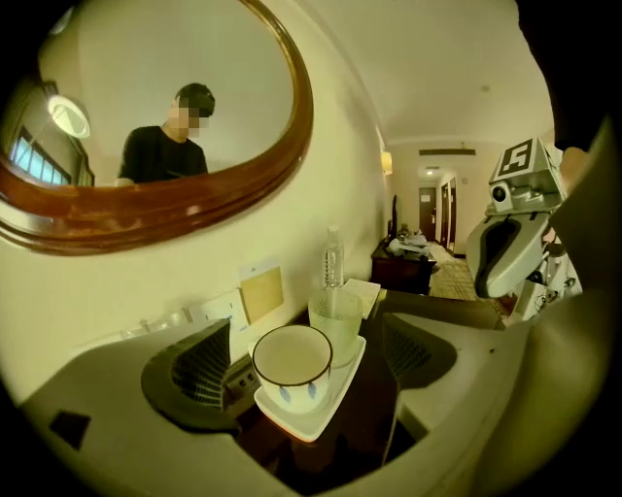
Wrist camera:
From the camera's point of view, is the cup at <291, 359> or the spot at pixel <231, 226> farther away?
spot at pixel <231, 226>
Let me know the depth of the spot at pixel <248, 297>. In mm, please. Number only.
263
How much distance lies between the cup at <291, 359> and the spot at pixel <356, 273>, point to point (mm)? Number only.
764
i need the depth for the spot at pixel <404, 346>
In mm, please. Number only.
67
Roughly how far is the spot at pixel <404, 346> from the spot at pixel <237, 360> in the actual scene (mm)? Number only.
311
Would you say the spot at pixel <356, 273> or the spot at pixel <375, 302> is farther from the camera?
spot at pixel <356, 273>
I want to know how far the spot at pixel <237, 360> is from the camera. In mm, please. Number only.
235
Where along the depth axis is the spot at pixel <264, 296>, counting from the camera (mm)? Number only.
296
